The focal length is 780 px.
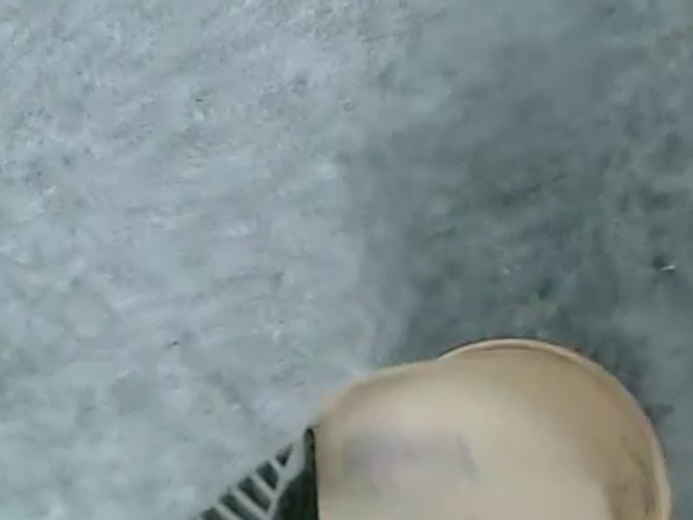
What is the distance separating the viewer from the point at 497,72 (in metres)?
0.17

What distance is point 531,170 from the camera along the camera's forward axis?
16.7 cm

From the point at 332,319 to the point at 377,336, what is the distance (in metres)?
0.01

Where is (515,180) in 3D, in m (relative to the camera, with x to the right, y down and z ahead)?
(0.037, -0.017, 0.168)

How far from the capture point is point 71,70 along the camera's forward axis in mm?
189

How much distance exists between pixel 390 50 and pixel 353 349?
0.07 metres

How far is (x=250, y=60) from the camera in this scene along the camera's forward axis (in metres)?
0.18

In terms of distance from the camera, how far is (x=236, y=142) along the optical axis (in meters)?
0.18

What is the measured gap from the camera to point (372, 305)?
177 mm

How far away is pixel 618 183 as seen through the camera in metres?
0.16

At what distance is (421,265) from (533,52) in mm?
51

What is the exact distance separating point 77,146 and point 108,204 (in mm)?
15

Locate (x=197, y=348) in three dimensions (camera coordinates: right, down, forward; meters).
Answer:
(-0.036, 0.021, 0.189)

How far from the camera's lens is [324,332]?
181 millimetres

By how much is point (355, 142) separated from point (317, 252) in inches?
1.03

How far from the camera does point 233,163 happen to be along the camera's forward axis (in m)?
0.18

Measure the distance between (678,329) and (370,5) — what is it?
0.10 metres

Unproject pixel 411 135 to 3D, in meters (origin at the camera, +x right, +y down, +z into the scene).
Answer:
(0.014, -0.027, 0.172)
